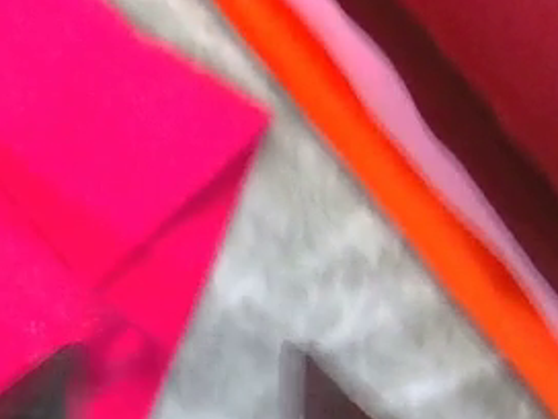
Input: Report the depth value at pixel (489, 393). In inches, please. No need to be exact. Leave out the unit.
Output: 9
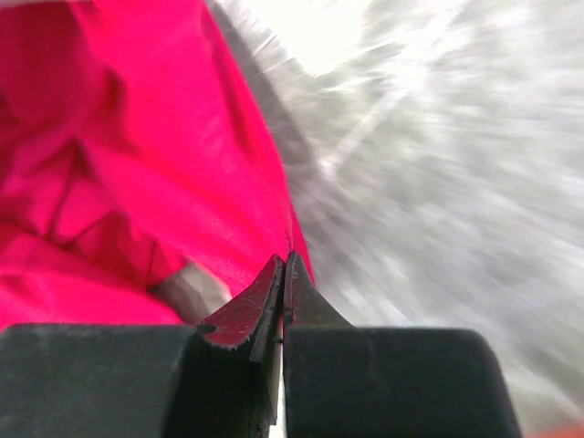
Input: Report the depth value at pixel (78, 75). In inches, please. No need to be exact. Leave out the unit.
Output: 8
